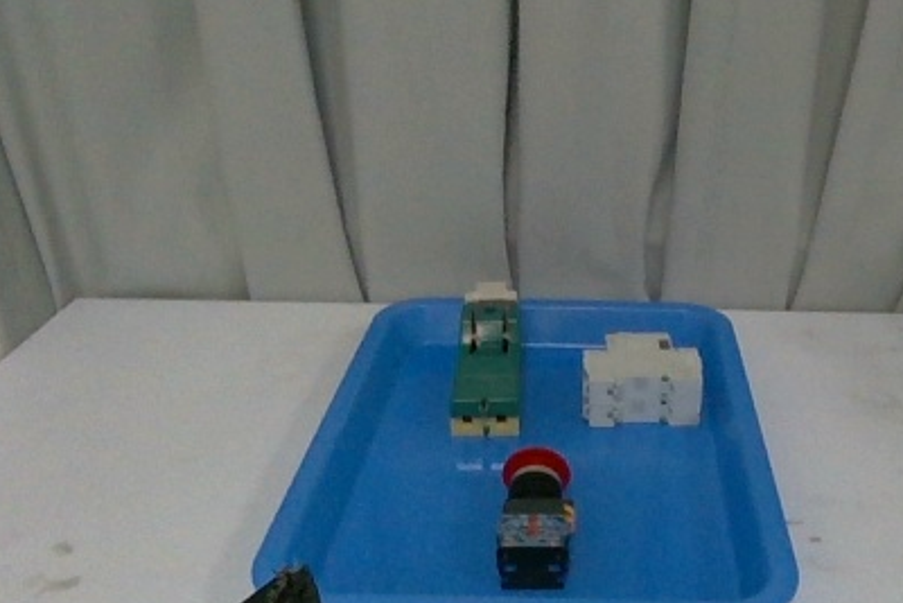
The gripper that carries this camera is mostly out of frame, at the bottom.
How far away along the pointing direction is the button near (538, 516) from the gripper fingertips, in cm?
Approximately 29.1 centimeters.

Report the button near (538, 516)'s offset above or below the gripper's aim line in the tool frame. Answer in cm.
Down by 21.8 centimeters.

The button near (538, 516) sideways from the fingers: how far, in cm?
Left by 3.4 centimeters.

